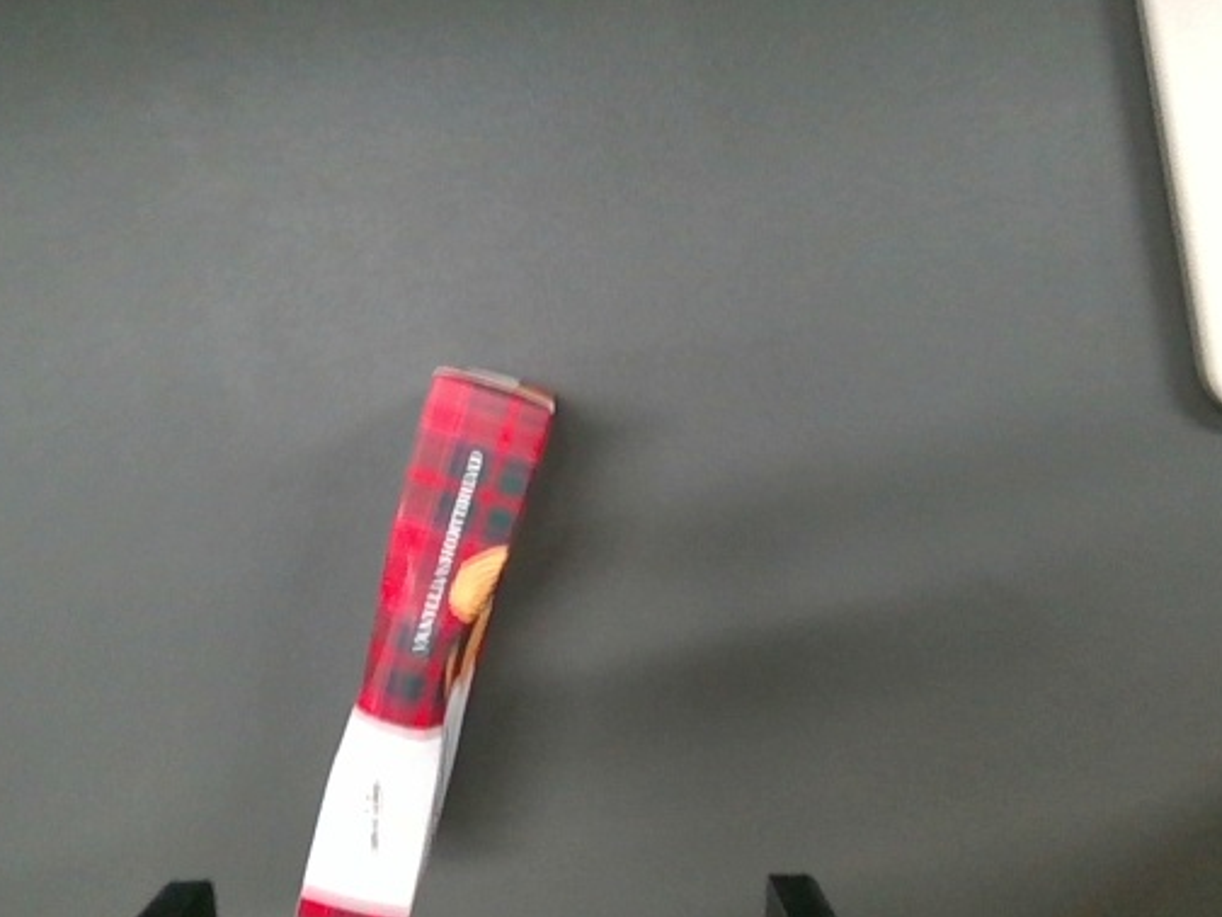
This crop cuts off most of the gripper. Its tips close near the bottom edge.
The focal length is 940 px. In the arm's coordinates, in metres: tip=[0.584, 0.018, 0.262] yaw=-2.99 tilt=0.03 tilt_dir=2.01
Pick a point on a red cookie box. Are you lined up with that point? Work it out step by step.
Red cookie box: pixel (425, 646)
Spot straight below the gripper: (518, 586)
Error right in the picture ~ -0.029 m
Error up in the picture ~ 0.000 m
Picture right, in the arm's axes = (cos(yaw), sin(yaw)) = (cos(-2.99), sin(-2.99)) = (-0.989, -0.151)
Picture up, in the arm's axes = (-sin(yaw), cos(yaw)) = (0.151, -0.989)
Move = error right * picture right + error up * picture up = -0.029 * (-0.989, -0.151) + 0.000 * (0.151, -0.989) = (0.029, 0.004) m
New position = tip + move = (0.584, 0.018) + (0.029, 0.004) = (0.613, 0.022) m
Length of the move = sqrt(0.029**2 + 0.004**2) = 0.029 m
Lined up (within 0.02 m)? 0.029 >= 0.02, so no
